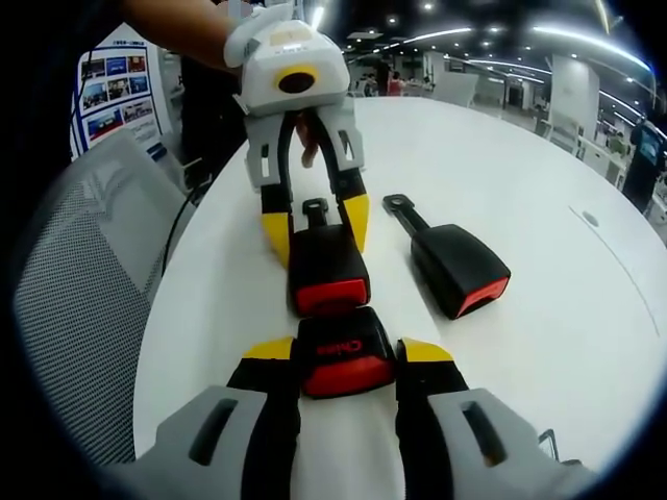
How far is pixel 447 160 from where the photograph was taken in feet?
1.103

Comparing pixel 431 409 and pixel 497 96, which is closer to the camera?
pixel 431 409

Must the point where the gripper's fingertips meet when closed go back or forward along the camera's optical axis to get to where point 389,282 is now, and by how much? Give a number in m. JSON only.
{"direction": "forward", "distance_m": 0.034}

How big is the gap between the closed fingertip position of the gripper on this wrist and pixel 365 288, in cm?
3.7

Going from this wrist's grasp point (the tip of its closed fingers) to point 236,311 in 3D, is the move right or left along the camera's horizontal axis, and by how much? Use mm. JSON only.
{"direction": "left", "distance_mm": 84}

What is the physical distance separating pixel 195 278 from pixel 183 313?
0.134 ft

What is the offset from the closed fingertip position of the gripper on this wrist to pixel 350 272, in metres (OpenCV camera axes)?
(0.002, -0.044, 0.010)

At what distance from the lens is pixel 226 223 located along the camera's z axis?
0.248 metres

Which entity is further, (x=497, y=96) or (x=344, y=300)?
(x=497, y=96)

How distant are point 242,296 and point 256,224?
0.100m

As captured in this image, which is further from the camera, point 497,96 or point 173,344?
point 497,96

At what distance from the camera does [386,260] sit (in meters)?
0.176

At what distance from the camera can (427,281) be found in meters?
0.151

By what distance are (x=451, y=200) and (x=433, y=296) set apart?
0.476ft

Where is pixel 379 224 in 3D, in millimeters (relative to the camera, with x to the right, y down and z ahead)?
(38, -19, 214)

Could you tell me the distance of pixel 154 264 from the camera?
0.690 feet

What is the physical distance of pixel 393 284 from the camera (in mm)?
157

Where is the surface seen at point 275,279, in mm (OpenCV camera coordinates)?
(-53, 29, 172)

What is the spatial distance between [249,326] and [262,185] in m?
0.109

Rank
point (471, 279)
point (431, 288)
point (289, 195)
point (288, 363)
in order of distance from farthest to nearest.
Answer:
1. point (289, 195)
2. point (431, 288)
3. point (471, 279)
4. point (288, 363)

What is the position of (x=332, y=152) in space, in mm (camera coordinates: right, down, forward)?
(-7, -76, 171)

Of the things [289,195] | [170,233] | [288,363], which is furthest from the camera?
[170,233]

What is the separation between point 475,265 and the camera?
0.409ft

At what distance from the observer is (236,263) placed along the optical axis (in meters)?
0.191

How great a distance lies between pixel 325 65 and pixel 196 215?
0.280 meters

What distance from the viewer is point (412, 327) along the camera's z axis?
129 millimetres

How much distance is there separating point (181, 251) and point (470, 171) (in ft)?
1.417
